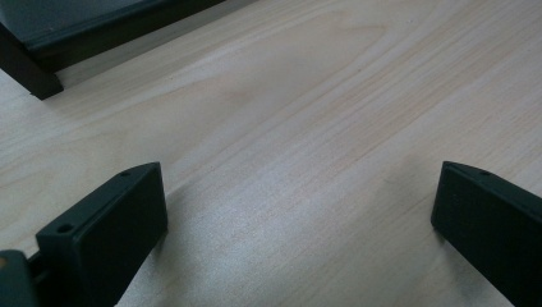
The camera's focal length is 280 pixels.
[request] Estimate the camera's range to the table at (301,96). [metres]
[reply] Around 0.131 m.
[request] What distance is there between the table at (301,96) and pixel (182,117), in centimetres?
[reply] Around 5.6 cm.
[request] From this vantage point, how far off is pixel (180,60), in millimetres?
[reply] Around 142 mm.
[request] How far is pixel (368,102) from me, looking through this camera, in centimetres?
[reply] Around 13.0 cm.
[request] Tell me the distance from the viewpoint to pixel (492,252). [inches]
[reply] Around 2.7 in.
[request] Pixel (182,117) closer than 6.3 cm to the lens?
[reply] No.
